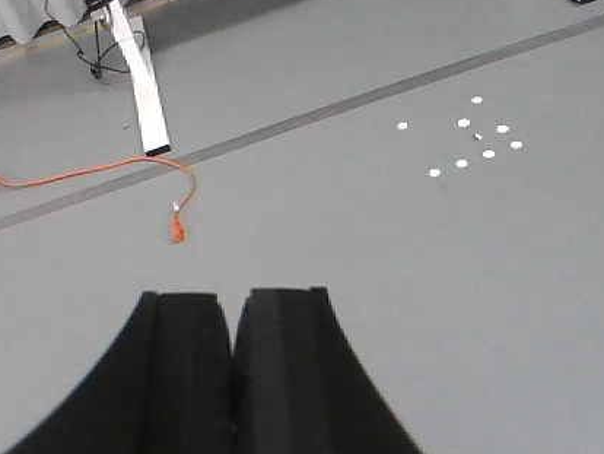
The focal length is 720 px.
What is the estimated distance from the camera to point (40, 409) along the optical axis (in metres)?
1.237

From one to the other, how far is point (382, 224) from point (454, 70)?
48.2 centimetres

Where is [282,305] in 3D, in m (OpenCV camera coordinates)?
(-0.004, 0.015, 0.139)

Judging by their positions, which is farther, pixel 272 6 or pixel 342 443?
pixel 272 6

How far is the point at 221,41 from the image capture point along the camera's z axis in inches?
77.12

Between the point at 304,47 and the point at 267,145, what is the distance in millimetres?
379

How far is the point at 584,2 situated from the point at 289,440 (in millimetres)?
1810

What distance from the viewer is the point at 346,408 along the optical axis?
111mm

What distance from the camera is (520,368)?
1116mm

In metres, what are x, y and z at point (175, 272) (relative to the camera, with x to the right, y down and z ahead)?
(-0.245, 0.089, 1.394)

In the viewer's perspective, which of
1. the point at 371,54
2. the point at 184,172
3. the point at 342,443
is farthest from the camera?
the point at 371,54

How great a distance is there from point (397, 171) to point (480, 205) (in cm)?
18.4

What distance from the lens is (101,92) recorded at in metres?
1.915

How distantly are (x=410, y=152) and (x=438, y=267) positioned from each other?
30.7 centimetres

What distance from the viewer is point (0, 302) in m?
1.438

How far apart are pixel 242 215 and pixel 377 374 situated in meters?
0.458

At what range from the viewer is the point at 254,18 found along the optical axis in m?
2.000

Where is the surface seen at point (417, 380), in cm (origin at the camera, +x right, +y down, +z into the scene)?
(17.2, 22.8, 113.5)

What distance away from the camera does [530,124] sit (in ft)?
4.796

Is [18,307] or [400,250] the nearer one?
[400,250]

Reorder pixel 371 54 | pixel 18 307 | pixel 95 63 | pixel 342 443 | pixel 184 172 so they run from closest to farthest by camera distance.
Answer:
pixel 342 443 < pixel 18 307 < pixel 184 172 < pixel 371 54 < pixel 95 63

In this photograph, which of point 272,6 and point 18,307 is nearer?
point 18,307

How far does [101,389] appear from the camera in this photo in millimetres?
109
